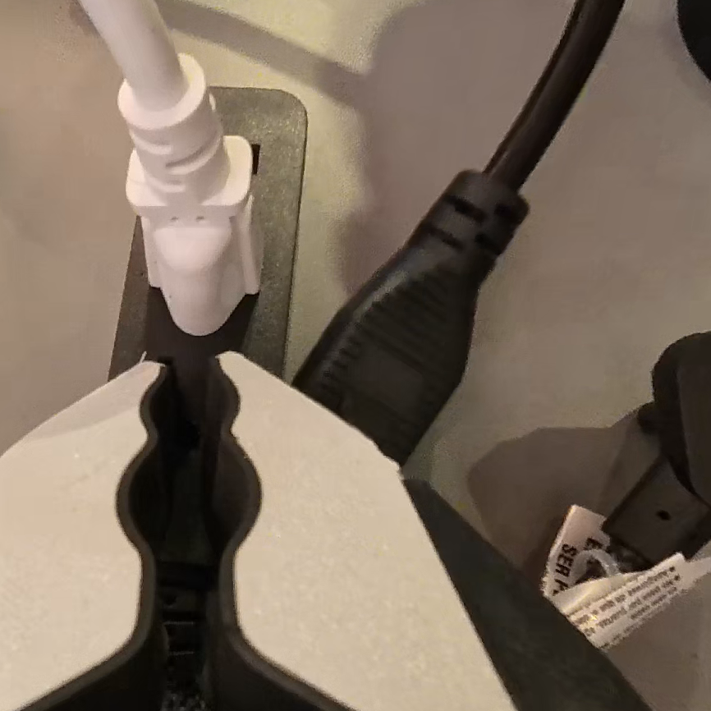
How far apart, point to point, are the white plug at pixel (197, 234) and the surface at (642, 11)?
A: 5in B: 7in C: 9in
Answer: B
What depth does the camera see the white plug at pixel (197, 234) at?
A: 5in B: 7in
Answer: A
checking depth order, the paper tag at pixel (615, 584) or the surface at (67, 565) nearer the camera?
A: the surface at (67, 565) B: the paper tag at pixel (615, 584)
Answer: A
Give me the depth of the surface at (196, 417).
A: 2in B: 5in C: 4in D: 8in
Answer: B
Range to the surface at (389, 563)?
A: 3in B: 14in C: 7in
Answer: A
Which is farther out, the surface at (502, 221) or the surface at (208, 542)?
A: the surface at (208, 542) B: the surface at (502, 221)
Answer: B
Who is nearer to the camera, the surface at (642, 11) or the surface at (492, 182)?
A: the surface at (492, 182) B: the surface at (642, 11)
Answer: A
